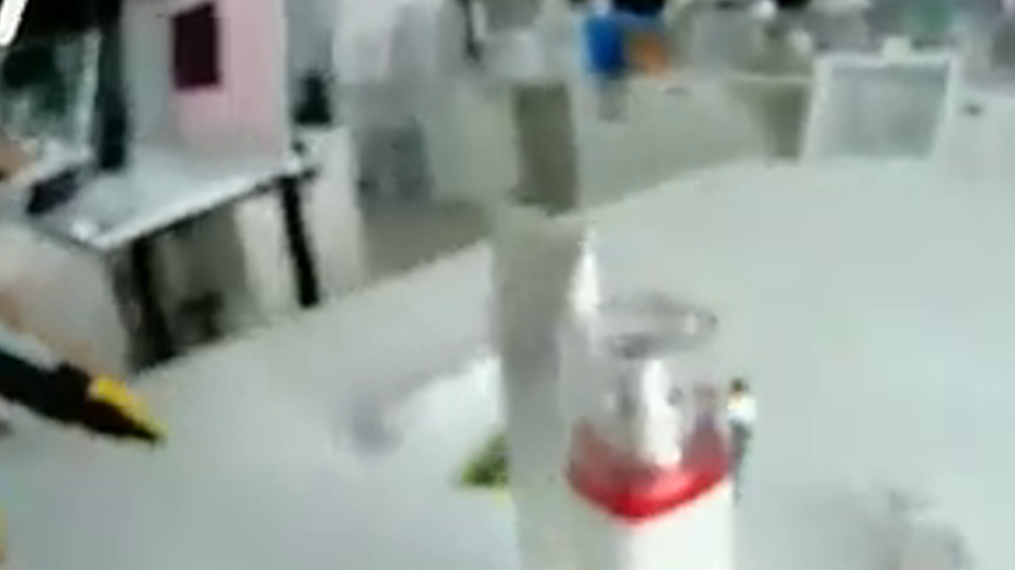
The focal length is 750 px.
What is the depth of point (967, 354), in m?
0.492
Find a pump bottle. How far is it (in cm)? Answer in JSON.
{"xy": [645, 536], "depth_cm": 19.2}
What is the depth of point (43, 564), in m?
0.335
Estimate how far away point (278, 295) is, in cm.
210.1
